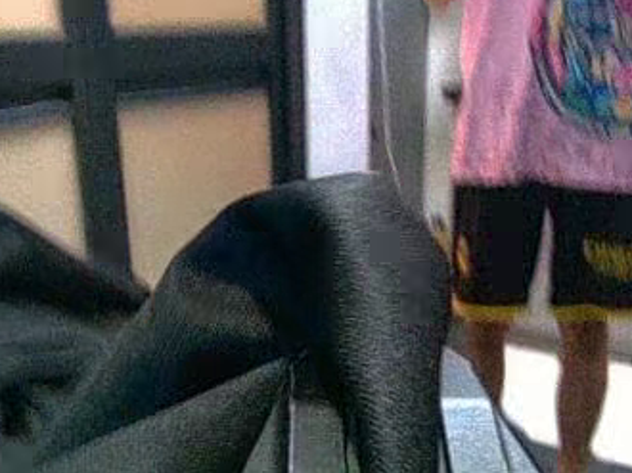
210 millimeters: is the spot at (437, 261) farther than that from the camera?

no

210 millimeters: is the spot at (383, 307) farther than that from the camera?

no

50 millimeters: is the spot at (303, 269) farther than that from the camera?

yes

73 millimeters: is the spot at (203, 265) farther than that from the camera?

yes

